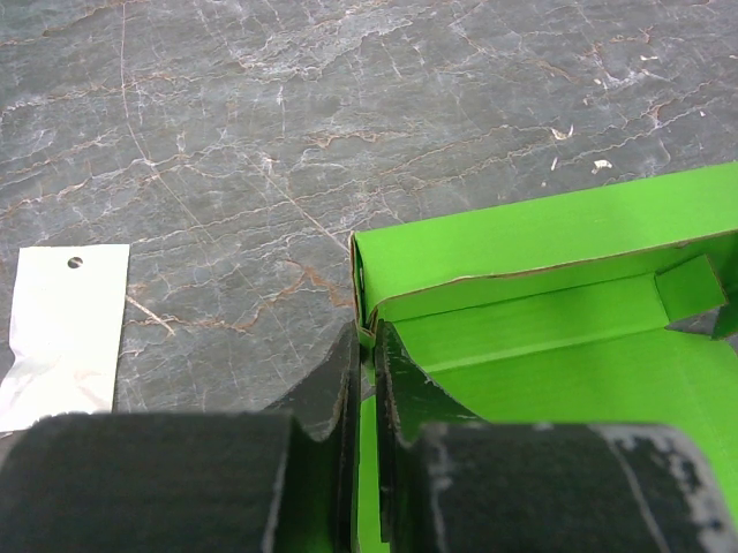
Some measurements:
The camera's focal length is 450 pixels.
Q1. Pixel (607,135) is how far from the camera? (Unit: cm)
A1. 22 cm

Q2. What's nearer the camera in this picture, pixel (445,65) or pixel (279,336)?
A2. Pixel (279,336)

Q3. For this image, determine the depth of pixel (189,25). (Unit: cm)
A3. 25 cm

Q4. What's the range from the camera to pixel (406,365)? (Unit: cm)
A4. 11 cm

